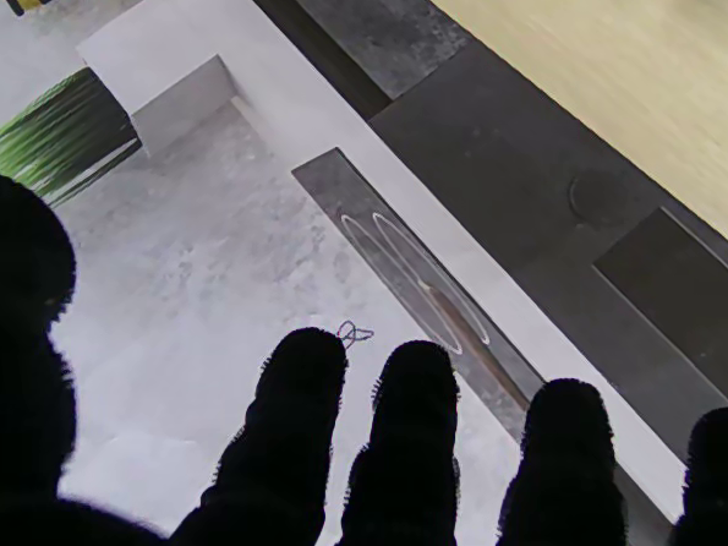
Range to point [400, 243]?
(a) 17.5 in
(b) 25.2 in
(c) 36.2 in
(a)
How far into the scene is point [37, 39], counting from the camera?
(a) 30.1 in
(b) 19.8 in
(b)
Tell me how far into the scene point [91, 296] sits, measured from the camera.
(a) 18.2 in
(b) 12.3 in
(a)
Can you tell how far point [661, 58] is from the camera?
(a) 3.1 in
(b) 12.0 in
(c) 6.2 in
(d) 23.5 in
(b)
